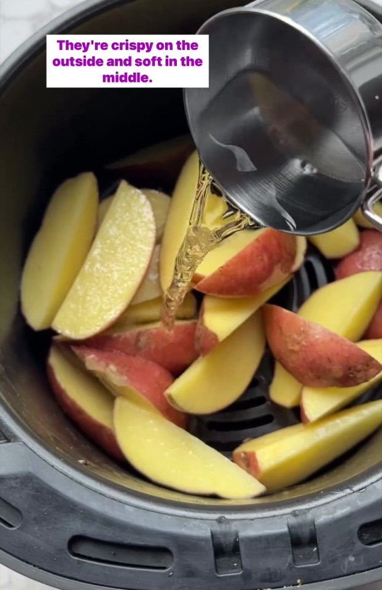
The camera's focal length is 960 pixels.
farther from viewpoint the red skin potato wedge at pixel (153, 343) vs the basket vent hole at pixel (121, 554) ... The red skin potato wedge
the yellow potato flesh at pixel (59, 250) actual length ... 0.085 m
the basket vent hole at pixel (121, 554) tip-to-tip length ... 0.042 m
